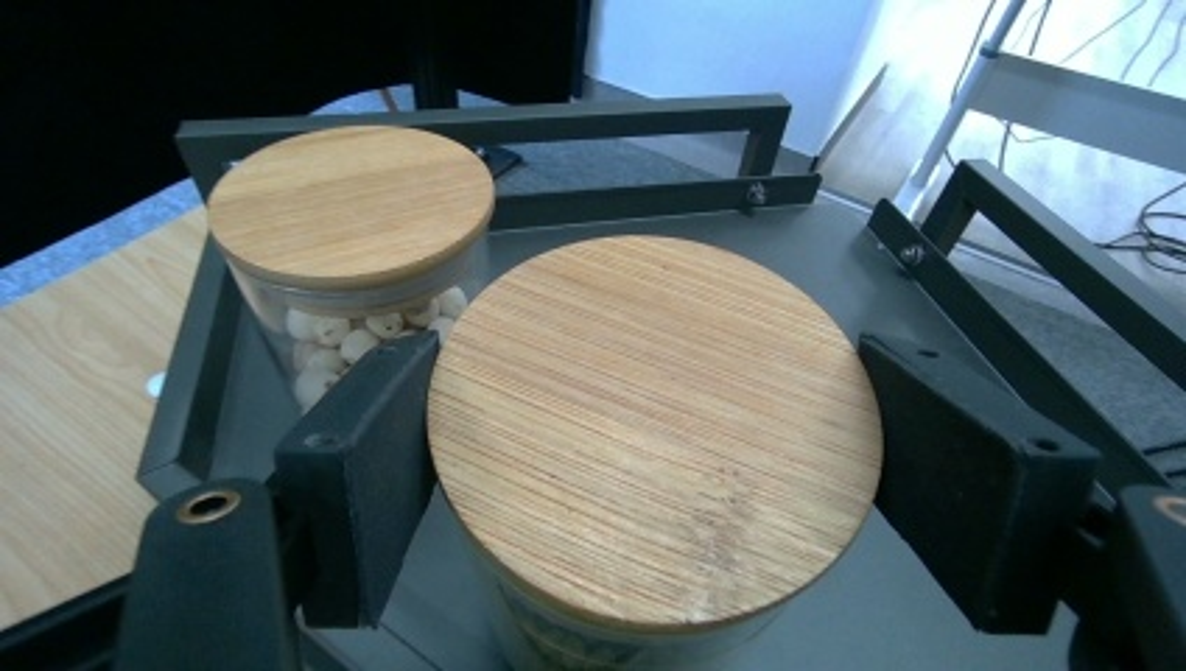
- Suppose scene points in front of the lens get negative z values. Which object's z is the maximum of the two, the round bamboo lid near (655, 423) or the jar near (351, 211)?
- The round bamboo lid
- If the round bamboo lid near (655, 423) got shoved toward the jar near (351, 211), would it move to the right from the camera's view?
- No
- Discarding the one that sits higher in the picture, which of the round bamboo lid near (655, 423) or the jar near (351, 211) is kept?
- The round bamboo lid
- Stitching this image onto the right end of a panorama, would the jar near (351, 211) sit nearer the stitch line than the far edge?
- Yes
